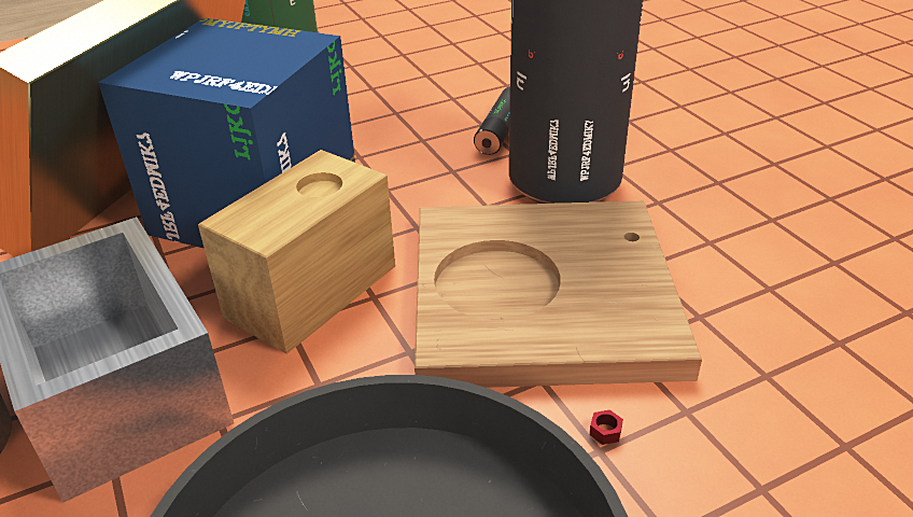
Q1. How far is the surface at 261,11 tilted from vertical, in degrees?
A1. 0

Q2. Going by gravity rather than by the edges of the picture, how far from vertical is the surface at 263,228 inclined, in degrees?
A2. 90

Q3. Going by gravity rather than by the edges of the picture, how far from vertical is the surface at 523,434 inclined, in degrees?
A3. 1

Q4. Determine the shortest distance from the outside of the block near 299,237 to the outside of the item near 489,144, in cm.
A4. 9.4

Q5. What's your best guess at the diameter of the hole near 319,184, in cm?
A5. 1.7

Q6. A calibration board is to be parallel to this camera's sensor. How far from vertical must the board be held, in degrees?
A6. 38

